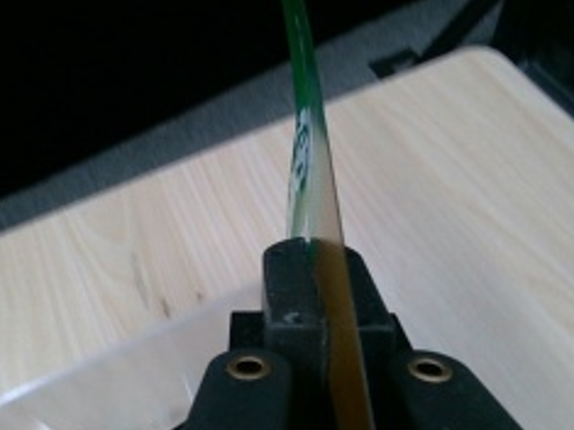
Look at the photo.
(1) Point 98,423 — depth? Round it. Answer in a sentence.
Solution: I'd estimate 0.28 m.
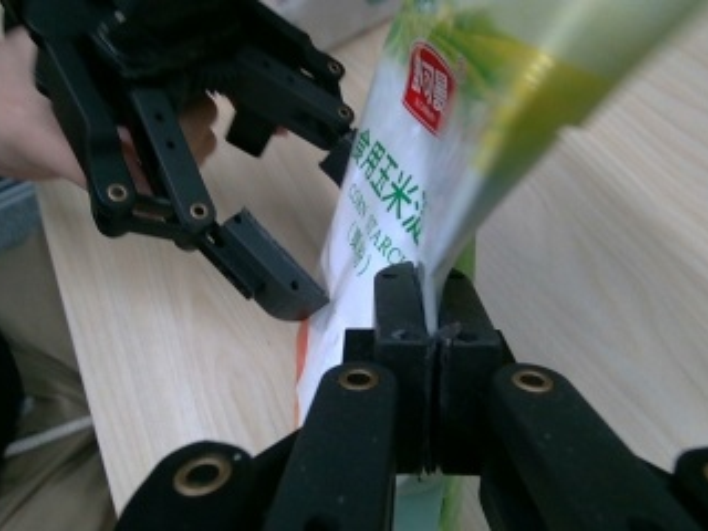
(2) Point 375,368 — depth? Round it. Answer in a sentence.
Solution: I'd estimate 0.07 m.
